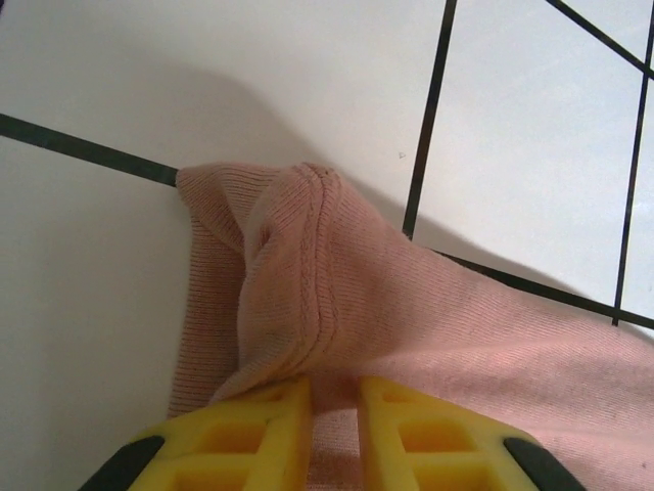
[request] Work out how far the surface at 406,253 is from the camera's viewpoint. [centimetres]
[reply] Around 9.4 centimetres
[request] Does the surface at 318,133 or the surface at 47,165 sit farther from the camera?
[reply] The surface at 318,133
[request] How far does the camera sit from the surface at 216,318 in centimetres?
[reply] Around 8.6 centimetres
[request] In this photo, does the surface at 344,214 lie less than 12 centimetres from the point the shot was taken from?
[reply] Yes
